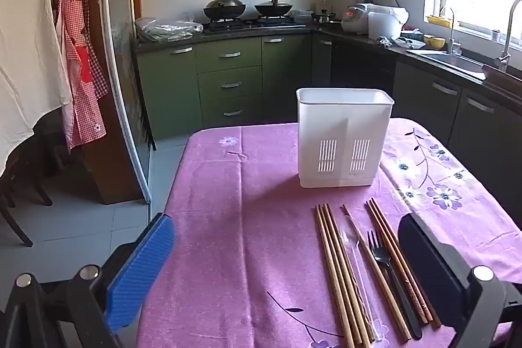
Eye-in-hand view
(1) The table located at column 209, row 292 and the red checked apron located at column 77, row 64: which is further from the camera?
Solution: The red checked apron.
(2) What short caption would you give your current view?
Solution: Chopsticks and white holder on a kitchen table
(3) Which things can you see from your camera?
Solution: I can see a white plastic holder, chopsticks, a dark fork, a flowered tablecloth, green cabinets, a stove with pans, a sink and a red checked cloth.
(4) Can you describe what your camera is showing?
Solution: My gripper faces a kitchen table with a pinkish-purple flowered cloth, where chopsticks and a dark fork lie in front of an upright white plastic container.
